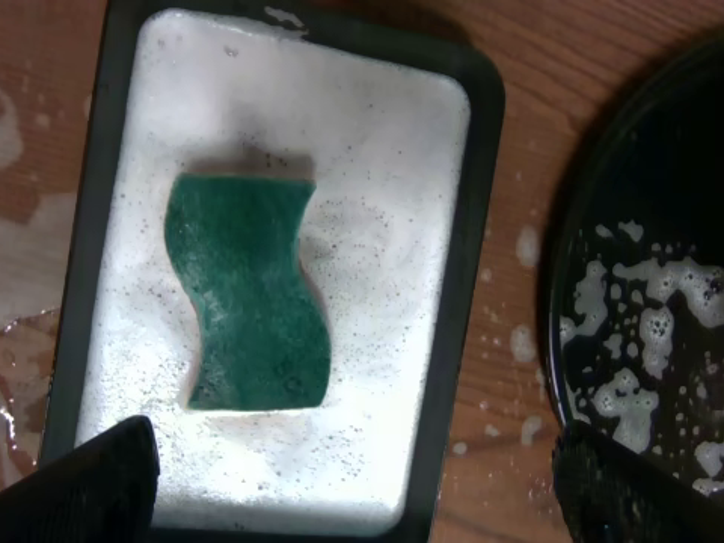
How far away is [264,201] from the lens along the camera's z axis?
0.756 ft

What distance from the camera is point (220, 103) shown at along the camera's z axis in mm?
243

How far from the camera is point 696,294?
31.7cm

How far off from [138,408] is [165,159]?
0.124 meters

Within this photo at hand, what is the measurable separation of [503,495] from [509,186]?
18.9 cm

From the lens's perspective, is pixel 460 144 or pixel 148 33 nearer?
pixel 148 33

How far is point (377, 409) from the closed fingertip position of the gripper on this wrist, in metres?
0.178

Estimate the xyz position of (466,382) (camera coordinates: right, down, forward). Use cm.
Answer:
(6.2, 6.6, 29.2)

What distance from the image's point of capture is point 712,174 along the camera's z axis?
12.37 inches

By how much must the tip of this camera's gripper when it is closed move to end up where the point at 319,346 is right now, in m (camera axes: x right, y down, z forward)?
(-0.020, 0.003, 0.148)

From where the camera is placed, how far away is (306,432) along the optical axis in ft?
0.856

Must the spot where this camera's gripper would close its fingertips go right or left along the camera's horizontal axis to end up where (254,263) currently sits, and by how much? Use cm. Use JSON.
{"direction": "left", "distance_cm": 4.9}

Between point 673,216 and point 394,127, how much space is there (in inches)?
7.53

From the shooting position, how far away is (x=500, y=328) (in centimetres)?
29.5

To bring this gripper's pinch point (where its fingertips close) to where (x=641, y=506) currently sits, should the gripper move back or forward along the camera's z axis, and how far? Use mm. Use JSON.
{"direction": "back", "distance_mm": 27}

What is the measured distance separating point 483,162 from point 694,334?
186 mm

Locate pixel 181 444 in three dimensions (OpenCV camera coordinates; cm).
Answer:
(-9.2, 8.8, 24.7)

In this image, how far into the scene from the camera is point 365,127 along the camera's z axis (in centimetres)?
25.9

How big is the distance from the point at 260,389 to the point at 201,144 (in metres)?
0.124

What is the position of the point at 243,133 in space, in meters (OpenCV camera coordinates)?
(-0.060, -0.070, 0.246)

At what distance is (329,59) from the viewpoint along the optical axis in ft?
0.825

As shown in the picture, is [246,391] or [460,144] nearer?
[246,391]

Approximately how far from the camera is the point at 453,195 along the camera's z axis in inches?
10.66

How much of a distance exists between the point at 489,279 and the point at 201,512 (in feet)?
0.663
